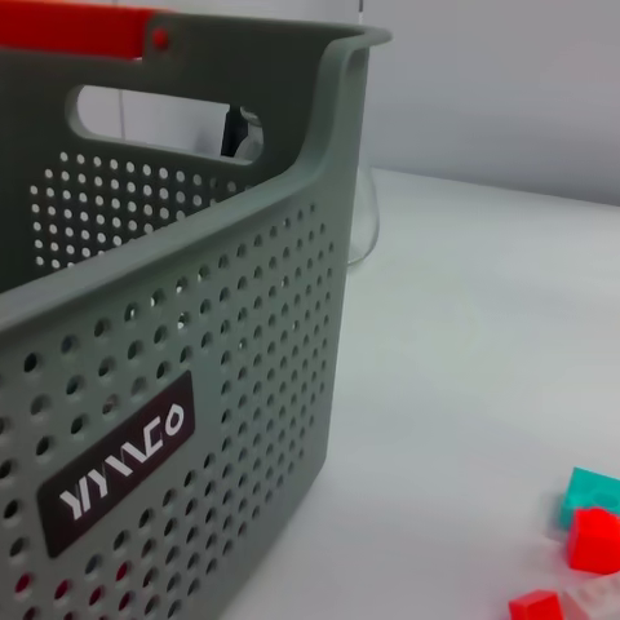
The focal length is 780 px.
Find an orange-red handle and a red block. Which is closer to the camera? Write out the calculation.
Orange-red handle: at (61, 26), depth ≈ 38.3 cm
Red block: at (606, 545), depth ≈ 31.2 cm
Depths: 31.2 < 38.3
Closer: red block
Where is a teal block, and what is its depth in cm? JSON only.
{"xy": [592, 490], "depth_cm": 34.5}
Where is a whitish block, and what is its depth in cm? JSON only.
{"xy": [611, 597], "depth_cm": 29.1}
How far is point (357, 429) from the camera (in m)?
0.402
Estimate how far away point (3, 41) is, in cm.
39.6
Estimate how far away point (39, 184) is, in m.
0.420
